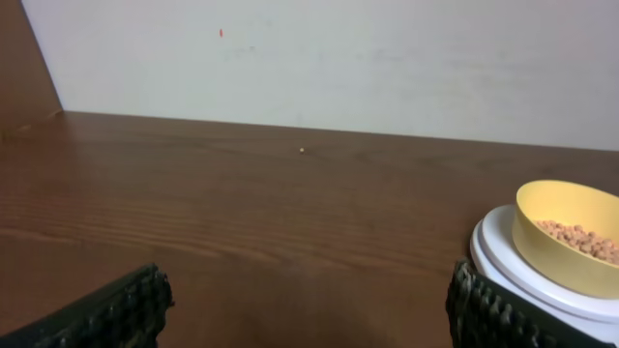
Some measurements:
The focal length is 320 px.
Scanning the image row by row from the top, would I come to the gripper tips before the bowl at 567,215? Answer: No.
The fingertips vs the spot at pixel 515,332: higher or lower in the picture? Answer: The fingertips are higher in the picture.
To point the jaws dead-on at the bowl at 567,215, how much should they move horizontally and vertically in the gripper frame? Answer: Aligning the claw with the bowl at 567,215 in the gripper's frame takes 0.262 m to the right and 0.105 m down.
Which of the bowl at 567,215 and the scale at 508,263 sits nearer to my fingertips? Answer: The answer is the scale.
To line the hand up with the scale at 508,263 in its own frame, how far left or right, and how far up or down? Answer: Move 0.177 m to the right and 0.123 m down.
